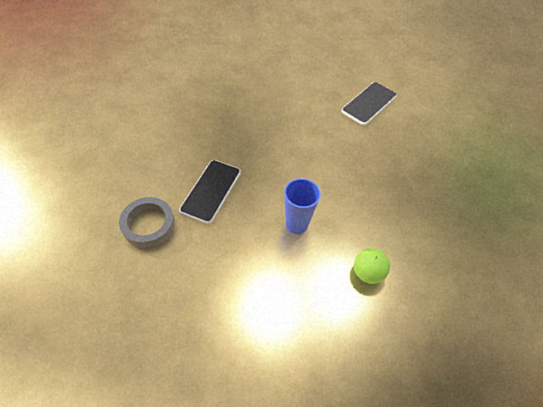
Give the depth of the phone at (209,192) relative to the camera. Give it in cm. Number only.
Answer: 87.0
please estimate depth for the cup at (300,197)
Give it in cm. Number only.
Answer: 80.5
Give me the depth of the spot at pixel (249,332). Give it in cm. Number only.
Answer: 71.3
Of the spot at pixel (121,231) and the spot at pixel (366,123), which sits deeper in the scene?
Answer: spot at pixel (366,123)
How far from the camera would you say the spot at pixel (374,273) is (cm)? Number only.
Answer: 73.0
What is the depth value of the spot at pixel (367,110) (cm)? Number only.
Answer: 103.2
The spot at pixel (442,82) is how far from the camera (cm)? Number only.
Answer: 111.9
